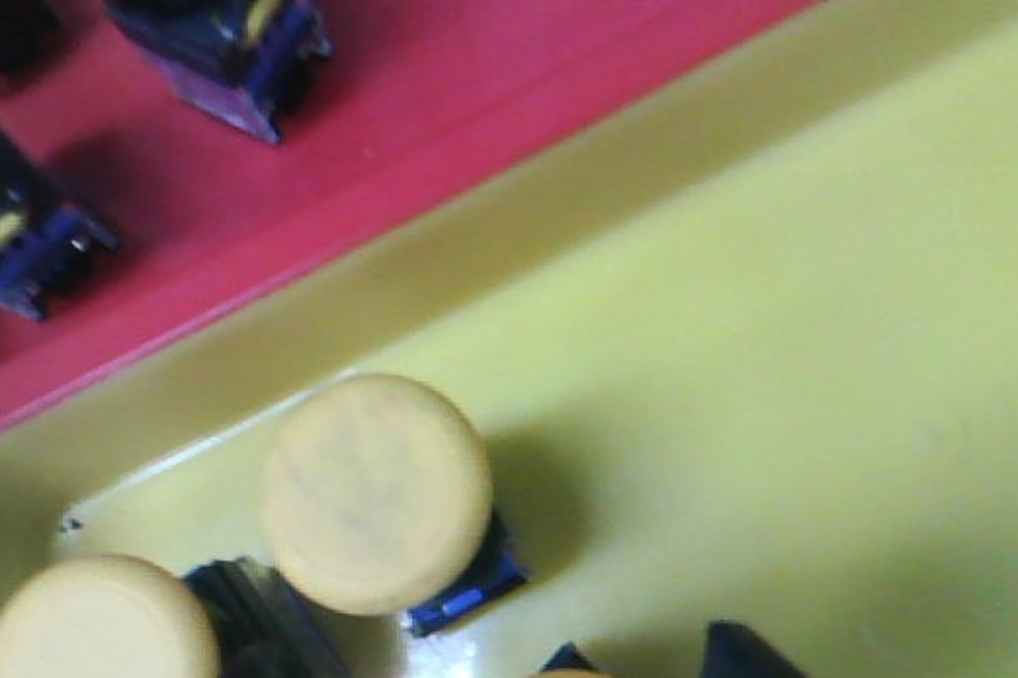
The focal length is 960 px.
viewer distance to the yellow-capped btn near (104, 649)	6.0 inches
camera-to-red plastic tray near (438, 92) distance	9.7 inches
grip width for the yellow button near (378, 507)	1.4 inches
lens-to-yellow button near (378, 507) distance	6.0 inches
